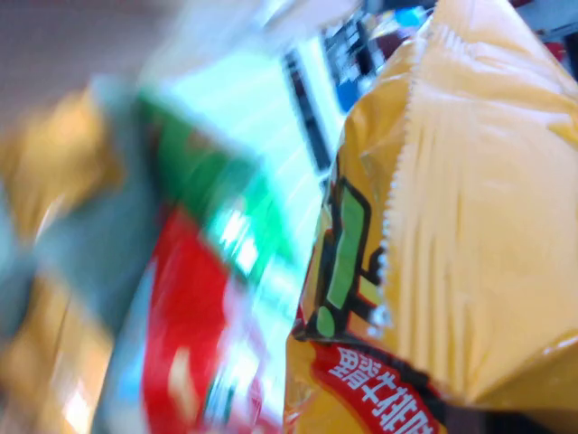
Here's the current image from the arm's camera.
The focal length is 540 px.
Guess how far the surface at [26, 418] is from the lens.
Roughly 27.7 cm.

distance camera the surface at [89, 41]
Its depth is about 41.4 cm.

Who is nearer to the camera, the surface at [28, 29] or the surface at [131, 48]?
The surface at [28, 29] is the nearer one.

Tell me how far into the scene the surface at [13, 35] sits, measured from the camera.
About 35.6 cm from the camera.

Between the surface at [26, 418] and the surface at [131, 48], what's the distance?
30.1 cm

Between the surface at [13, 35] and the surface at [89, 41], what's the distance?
About 6.7 cm.

